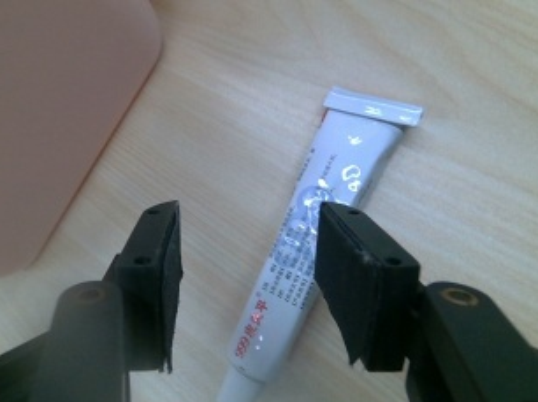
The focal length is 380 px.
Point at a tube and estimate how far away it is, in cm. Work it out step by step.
Position in the image: (310, 264)
Edge pixels: (231, 362), (378, 98)
Size in the image = √((378 - 231)² + (362 - 98)²) = 302 px
Actual size ≈ 11.1 cm
Depth = focal length × actual size / size in the image = 380 × 11.1 / 302 = 14.0 cm
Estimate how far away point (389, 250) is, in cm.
7.6
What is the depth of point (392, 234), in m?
0.141
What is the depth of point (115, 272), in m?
0.074
